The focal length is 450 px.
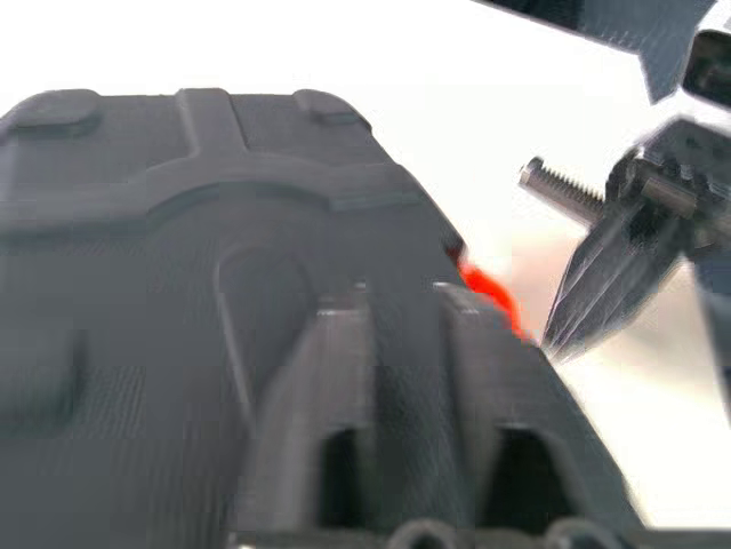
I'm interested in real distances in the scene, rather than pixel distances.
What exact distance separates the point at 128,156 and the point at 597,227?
16.6cm

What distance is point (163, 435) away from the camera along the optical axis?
0.086 meters

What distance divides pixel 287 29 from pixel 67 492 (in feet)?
1.389

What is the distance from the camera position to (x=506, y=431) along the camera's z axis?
0.200ft

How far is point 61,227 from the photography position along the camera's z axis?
0.366 ft

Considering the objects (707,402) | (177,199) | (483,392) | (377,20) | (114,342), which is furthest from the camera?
(377,20)

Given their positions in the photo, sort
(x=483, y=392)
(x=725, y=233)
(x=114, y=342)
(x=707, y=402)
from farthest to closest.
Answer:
(x=707, y=402)
(x=725, y=233)
(x=114, y=342)
(x=483, y=392)

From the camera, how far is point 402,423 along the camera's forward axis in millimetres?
85

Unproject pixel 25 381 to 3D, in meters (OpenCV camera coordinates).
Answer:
(-0.065, 0.020, 0.087)

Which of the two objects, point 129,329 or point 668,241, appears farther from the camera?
point 668,241

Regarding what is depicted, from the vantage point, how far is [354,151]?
0.502 feet

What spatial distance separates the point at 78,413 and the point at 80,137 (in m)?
0.086

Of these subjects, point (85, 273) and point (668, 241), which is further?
point (668, 241)

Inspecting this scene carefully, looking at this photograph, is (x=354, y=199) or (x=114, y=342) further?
(x=354, y=199)

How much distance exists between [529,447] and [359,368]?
0.026m

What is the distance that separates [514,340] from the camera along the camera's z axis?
79 millimetres

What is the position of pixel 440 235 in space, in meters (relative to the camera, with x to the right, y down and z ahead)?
(0.023, -0.013, 0.134)

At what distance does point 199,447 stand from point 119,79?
0.960 ft

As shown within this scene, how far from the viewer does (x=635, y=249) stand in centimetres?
16.6

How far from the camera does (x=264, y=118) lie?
155 millimetres

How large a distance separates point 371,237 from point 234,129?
59 mm

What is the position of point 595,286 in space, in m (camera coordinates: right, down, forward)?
(0.086, 0.003, 0.166)

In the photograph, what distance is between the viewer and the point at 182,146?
0.136 metres
